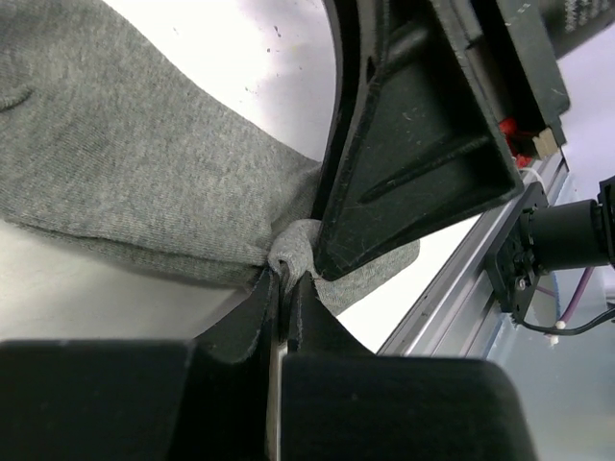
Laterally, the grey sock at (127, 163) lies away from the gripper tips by 57 millimeters left.
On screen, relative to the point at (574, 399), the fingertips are higher.
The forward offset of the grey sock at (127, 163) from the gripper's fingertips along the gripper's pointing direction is 20 millimeters.
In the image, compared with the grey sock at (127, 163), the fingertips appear lower.
